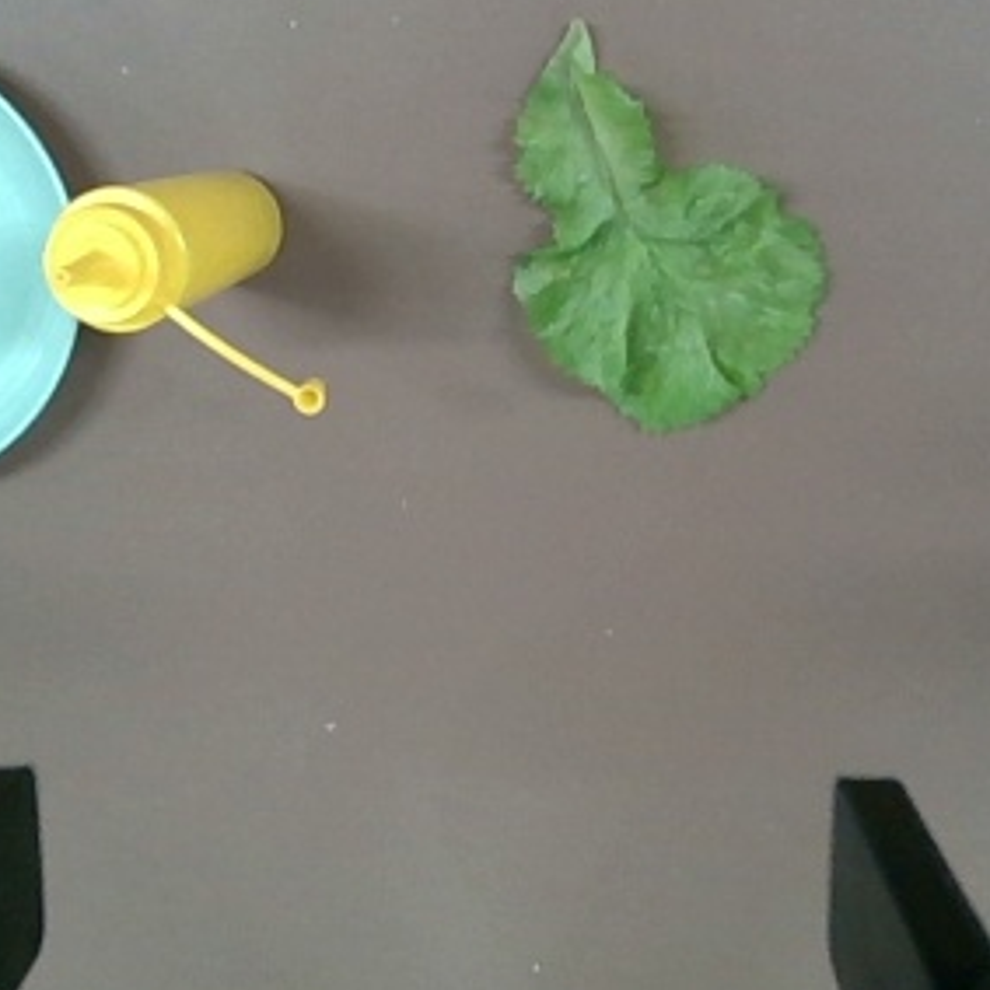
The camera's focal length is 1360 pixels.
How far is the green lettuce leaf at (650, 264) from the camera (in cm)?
57.1
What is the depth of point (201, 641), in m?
0.610
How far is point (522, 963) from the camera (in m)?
0.629
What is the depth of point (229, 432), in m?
0.593
